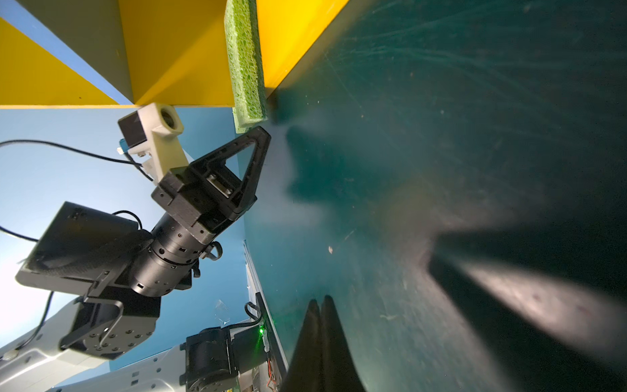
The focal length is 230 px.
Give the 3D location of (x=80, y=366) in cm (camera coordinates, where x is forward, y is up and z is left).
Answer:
(27.6, -18.3, 26.9)

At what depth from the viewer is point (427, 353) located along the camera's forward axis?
0.101 meters

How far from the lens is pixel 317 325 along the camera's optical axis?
81 millimetres

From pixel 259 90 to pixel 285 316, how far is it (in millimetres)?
278

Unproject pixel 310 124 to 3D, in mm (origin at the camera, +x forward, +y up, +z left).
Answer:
(169, 51, 2)

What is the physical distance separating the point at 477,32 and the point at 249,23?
7.74 inches

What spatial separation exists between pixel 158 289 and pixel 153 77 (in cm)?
20.9

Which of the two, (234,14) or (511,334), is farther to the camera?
(234,14)

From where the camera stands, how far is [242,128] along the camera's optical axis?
235 mm

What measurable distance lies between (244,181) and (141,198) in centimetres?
52.5

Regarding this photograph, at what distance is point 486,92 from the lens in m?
0.063

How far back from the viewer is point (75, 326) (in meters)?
0.244

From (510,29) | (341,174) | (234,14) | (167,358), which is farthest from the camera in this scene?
(167,358)

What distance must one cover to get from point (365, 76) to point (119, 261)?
0.264m

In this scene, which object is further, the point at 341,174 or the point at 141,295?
the point at 141,295

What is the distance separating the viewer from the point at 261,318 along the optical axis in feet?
1.555

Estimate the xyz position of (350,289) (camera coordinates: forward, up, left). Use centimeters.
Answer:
(15.2, -5.7, -2.4)

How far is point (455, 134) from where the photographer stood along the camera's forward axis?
73mm

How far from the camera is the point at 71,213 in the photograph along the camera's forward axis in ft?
0.618

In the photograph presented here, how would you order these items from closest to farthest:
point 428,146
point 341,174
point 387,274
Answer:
point 428,146
point 387,274
point 341,174

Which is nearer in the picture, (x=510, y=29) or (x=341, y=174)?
(x=510, y=29)

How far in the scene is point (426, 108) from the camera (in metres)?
0.081
